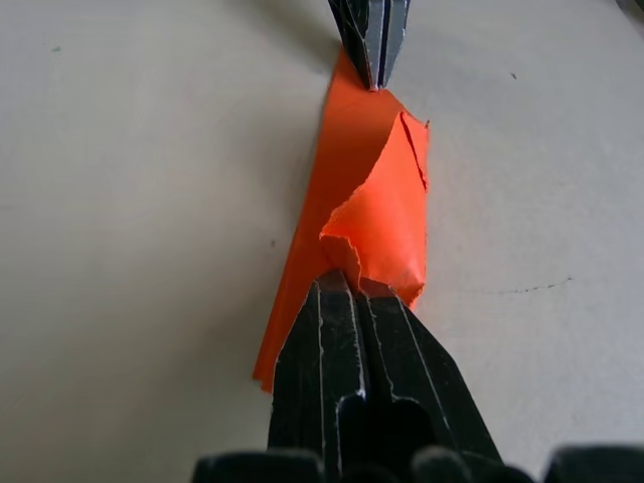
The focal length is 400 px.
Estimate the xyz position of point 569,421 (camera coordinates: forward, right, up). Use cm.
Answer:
(10.6, 6.7, -5.0)

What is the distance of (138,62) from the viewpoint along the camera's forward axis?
124 millimetres

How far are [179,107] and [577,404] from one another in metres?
0.15

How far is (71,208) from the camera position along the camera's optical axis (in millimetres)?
94

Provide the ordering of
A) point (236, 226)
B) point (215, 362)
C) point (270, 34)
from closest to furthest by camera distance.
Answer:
point (215, 362)
point (236, 226)
point (270, 34)

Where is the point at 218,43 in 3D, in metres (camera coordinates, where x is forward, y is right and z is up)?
(0.140, -0.037, 0.069)

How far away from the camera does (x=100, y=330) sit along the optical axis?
0.274 feet

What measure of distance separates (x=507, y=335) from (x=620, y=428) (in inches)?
1.54

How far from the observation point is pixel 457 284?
0.390ft

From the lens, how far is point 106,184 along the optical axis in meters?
0.10

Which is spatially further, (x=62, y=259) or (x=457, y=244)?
(x=457, y=244)

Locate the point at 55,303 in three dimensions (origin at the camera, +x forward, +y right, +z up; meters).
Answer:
(0.084, -0.057, -0.014)

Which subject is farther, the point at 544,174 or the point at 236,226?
the point at 544,174

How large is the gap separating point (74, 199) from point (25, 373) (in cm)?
4.1

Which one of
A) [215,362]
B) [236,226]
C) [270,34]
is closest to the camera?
[215,362]

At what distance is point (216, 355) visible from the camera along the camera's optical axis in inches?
3.48

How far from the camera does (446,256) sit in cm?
12.3

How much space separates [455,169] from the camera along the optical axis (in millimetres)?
144

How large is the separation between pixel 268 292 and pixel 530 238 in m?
0.10

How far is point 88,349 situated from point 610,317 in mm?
154

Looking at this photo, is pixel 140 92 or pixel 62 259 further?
pixel 140 92

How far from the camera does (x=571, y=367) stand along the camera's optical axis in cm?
11.7
